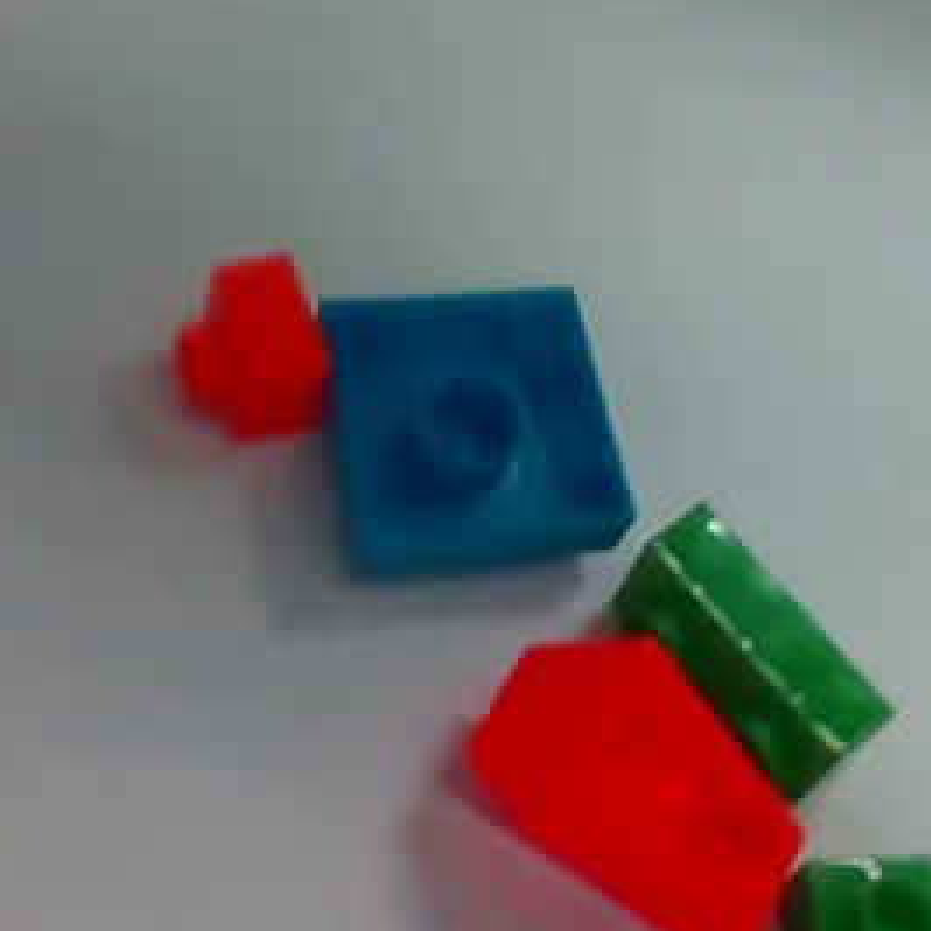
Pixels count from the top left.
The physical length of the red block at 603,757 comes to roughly 3.5 cm.
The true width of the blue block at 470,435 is 3.3 cm.
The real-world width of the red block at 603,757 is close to 2.2 cm.
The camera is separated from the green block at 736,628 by 23.2 cm.
